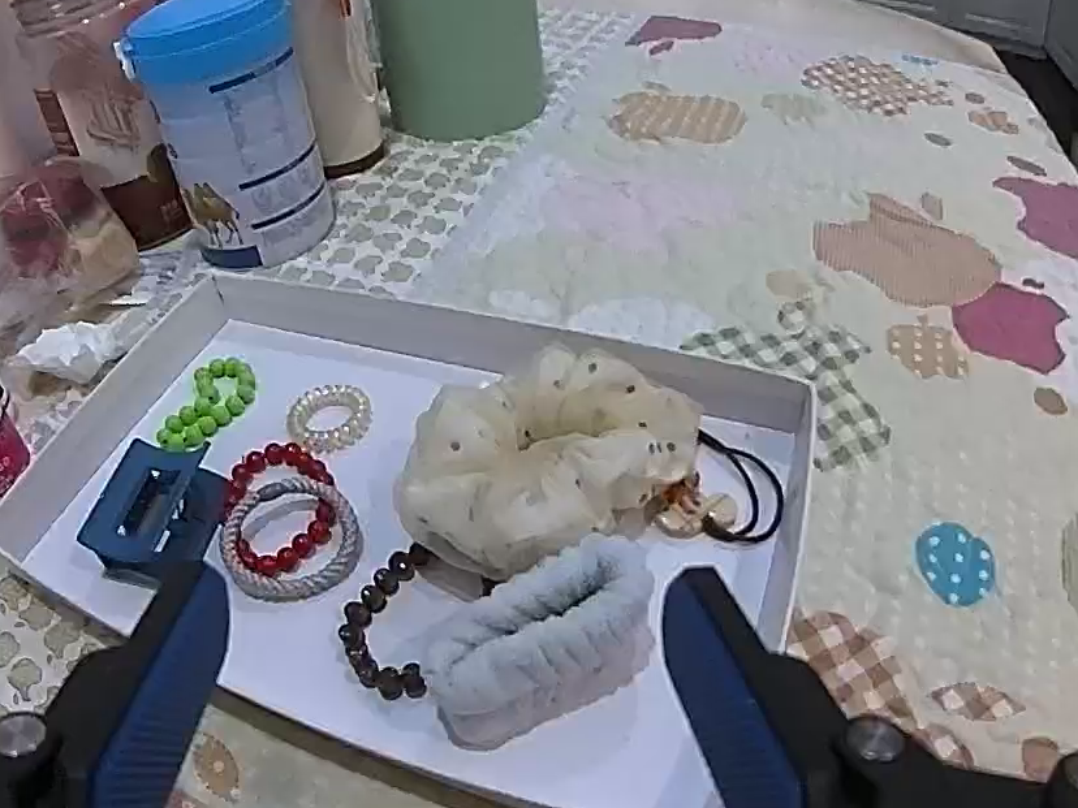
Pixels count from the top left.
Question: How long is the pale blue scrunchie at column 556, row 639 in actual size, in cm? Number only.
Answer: 7.9

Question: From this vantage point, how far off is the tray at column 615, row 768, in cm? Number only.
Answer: 24.9

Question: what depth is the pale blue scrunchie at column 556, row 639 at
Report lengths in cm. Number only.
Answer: 24.3

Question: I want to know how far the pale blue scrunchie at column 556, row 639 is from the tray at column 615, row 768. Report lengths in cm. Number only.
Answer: 5.8

